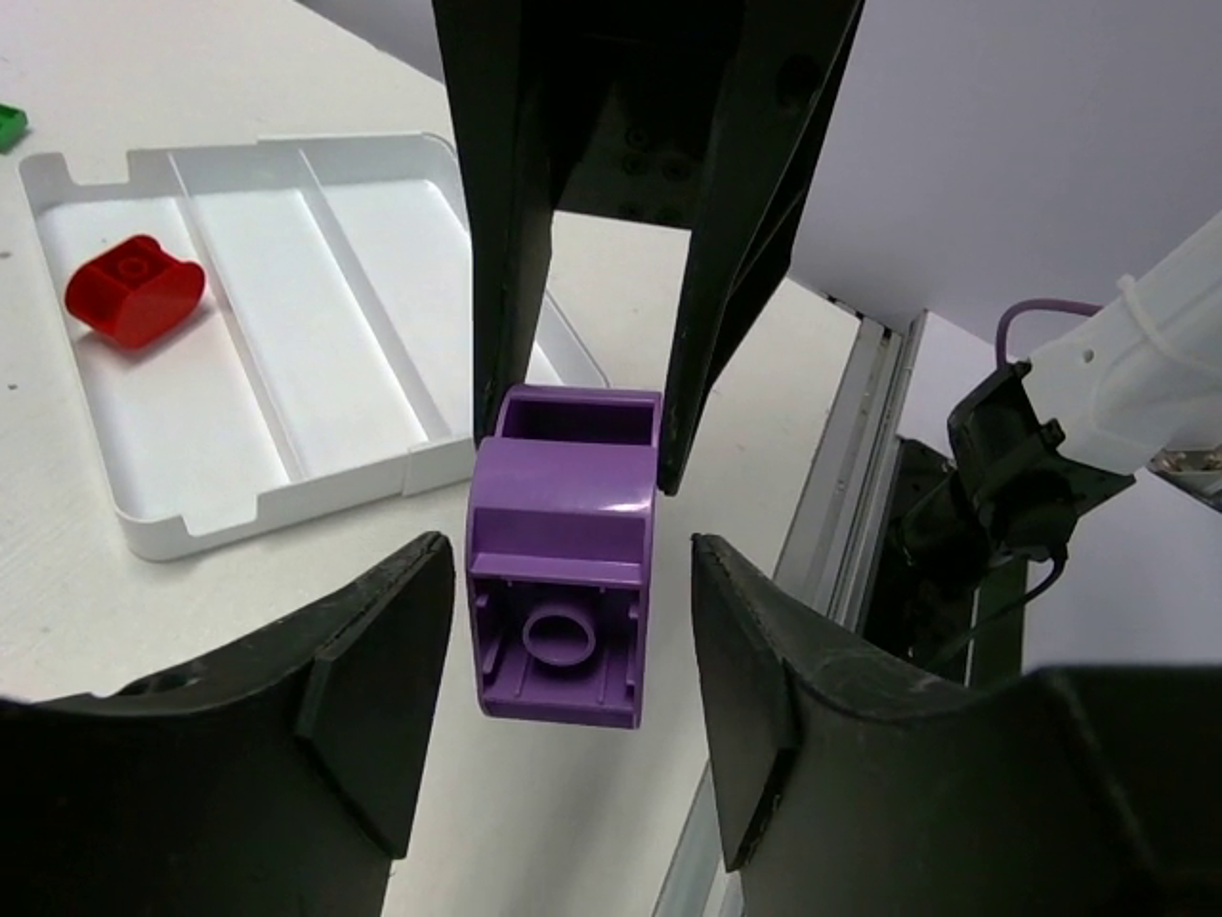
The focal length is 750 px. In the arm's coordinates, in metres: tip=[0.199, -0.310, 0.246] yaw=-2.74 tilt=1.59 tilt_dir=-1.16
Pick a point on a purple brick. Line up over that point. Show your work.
Purple brick: pixel (566, 472)
Spot straight below the gripper: (569, 550)
Gap right in the picture: about -0.007 m
Gap up in the picture: about 0.001 m
Picture right, in the arm's axes = (cos(yaw), sin(yaw)) = (cos(-2.74), sin(-2.74)) = (-0.920, -0.391)
Picture up, in the arm's axes = (-sin(yaw), cos(yaw)) = (0.391, -0.920)
Move = gap right * picture right + gap up * picture up = -0.007 * (-0.920, -0.391) + 0.001 * (0.391, -0.920) = (0.007, 0.002) m
Goal = tip + move = (0.199, -0.310) + (0.007, 0.002) = (0.206, -0.308) m
Distance to move = sqrt(0.007^2 + 0.002^2) = 0.007 m
Lined up before the move (within 0.02 m)? 0.007 < 0.02, so yes
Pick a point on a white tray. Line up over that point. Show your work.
White tray: pixel (308, 396)
Spot straight below the gripper: (569, 550)
Gap right in the picture: about -0.100 m
Gap up in the picture: about 0.222 m
Picture right, in the arm's axes = (cos(yaw), sin(yaw)) = (cos(-2.74), sin(-2.74)) = (-0.920, -0.391)
Picture up, in the arm's axes = (-sin(yaw), cos(yaw)) = (0.391, -0.920)
Move = gap right * picture right + gap up * picture up = -0.100 * (-0.920, -0.391) + 0.222 * (0.391, -0.920) = (0.179, -0.165) m
Goal = tip + move = (0.199, -0.310) + (0.179, -0.165) = (0.378, -0.475) m
Distance to move = sqrt(0.179^2 + (-0.165)^2) = 0.243 m
Lined up before the move (within 0.02 m)? 0.243 >= 0.02, so no
